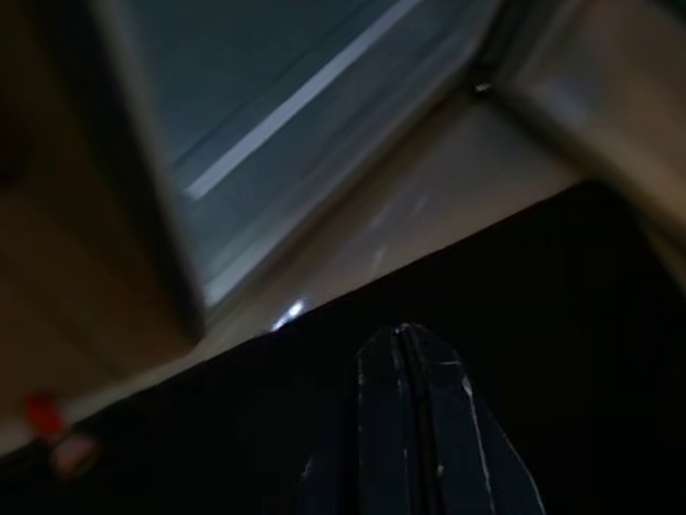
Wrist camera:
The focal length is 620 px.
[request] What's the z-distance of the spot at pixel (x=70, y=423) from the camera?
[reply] approx. 24 inches
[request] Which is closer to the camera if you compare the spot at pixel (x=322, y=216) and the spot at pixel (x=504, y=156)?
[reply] the spot at pixel (x=322, y=216)
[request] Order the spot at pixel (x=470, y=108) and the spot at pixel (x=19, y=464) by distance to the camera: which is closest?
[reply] the spot at pixel (x=19, y=464)
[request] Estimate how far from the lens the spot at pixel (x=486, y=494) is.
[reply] approx. 3 inches
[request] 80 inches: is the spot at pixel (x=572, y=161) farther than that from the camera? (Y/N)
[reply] N
